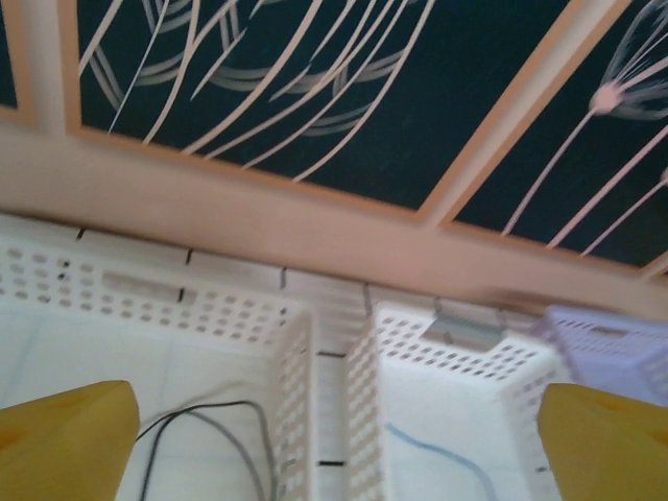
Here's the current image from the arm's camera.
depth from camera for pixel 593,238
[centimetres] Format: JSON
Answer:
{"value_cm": 48.3}
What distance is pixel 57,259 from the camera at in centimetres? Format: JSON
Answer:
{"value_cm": 28.5}
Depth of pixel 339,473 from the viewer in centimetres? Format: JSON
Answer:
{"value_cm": 33.2}
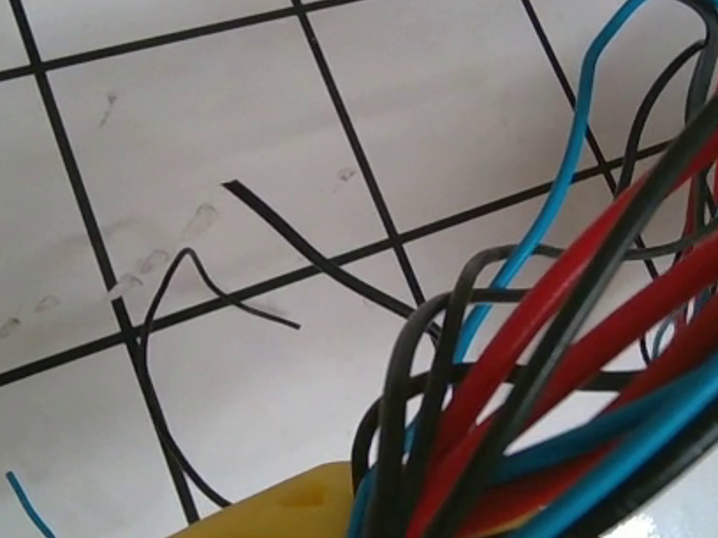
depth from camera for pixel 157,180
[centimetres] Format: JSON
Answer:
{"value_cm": 24.3}
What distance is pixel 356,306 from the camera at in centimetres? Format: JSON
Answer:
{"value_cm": 25.0}
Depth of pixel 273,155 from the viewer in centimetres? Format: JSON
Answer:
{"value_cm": 25.5}
